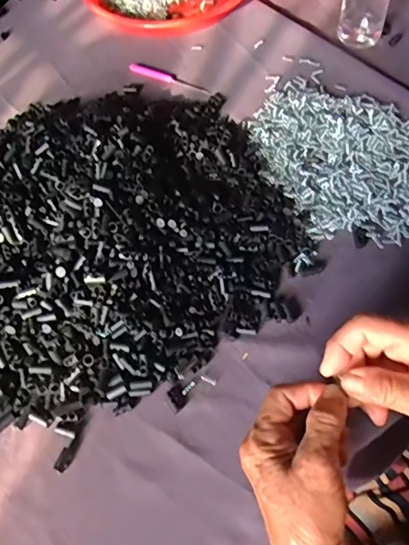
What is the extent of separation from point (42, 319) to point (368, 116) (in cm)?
41.6

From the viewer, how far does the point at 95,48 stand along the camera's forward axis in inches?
26.50

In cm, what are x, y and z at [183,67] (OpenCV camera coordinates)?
(-2.7, -26.7, 63.6)

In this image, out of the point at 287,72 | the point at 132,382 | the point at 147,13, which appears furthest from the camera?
the point at 147,13

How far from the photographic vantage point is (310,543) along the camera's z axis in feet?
0.936

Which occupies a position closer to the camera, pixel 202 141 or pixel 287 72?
pixel 202 141

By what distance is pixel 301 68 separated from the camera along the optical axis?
0.619 m

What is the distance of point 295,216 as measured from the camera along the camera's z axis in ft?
1.613

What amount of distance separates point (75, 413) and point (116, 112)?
0.316 m

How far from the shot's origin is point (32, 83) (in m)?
0.625

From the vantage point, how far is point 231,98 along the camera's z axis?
0.602 meters

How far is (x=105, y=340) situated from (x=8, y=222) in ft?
0.500

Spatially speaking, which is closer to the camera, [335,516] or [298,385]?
[335,516]

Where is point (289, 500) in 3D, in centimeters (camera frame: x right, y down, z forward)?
(4.8, 12.9, 29.4)

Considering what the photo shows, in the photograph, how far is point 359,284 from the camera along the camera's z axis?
47.6cm

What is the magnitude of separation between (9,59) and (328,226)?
475 millimetres

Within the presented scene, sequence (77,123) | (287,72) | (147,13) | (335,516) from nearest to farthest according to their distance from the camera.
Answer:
(335,516), (77,123), (287,72), (147,13)

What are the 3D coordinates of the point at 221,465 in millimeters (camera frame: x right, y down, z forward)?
(13, 149, 398)

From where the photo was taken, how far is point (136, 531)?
1.249 feet

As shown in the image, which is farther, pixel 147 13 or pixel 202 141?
pixel 147 13

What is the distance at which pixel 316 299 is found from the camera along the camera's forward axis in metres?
0.465

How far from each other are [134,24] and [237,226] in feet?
1.212

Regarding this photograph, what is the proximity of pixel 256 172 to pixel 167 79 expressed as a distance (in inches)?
7.84
